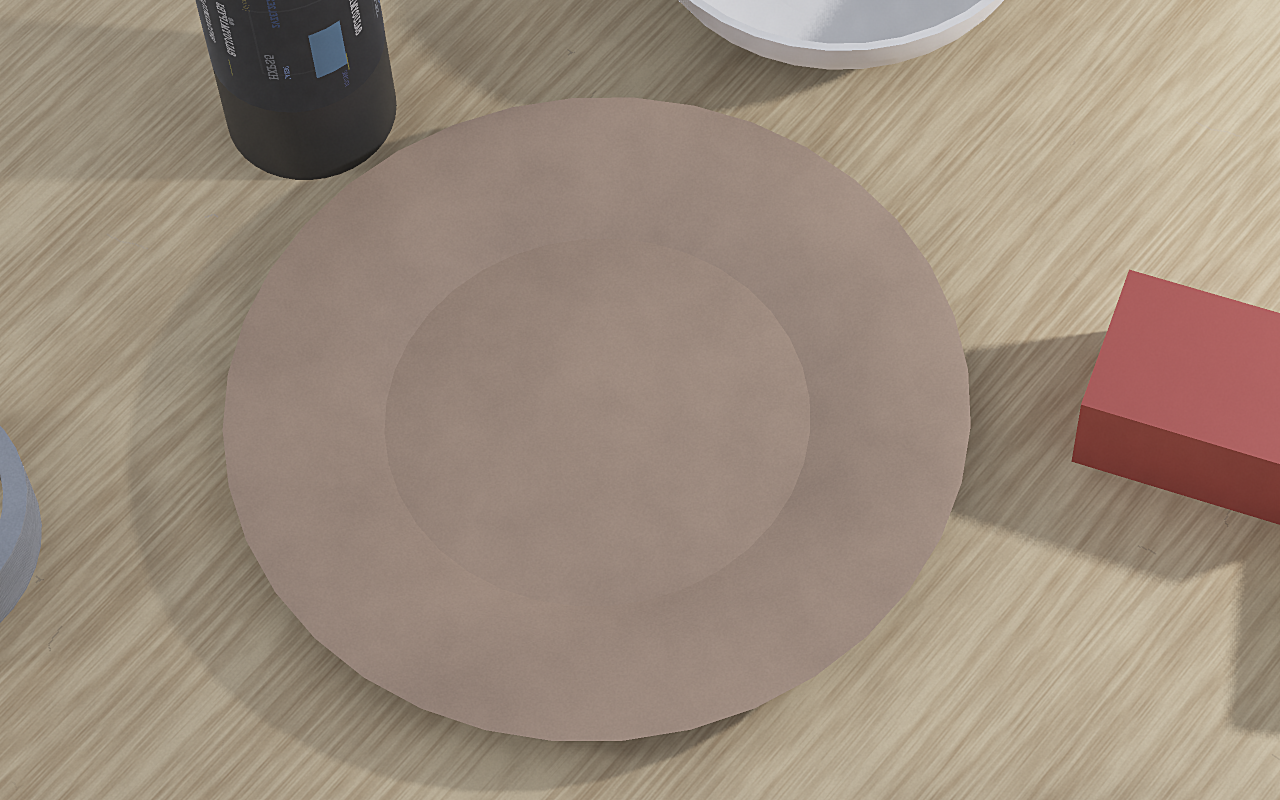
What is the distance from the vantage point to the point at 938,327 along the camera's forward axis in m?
1.033

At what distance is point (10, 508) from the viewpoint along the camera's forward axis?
99.9cm

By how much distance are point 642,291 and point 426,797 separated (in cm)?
19.3

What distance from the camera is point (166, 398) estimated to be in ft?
3.432

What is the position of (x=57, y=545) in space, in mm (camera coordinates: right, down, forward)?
(-189, 47, 1019)

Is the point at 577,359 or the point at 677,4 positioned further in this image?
the point at 677,4

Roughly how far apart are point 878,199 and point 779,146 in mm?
39

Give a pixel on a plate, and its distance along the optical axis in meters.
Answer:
[596, 419], 1.031 meters

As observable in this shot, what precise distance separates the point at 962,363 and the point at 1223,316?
0.085 m

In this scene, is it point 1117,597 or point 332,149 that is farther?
point 332,149

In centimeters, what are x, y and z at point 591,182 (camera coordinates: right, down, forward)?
(-1.7, -7.4, 107.2)

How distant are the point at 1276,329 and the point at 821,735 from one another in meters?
0.196

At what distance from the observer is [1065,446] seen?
3.362 ft

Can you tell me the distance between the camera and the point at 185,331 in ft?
3.475

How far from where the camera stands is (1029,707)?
978 mm

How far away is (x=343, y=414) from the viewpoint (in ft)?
3.382

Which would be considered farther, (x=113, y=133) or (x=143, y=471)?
(x=113, y=133)

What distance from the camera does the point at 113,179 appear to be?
1.092 meters
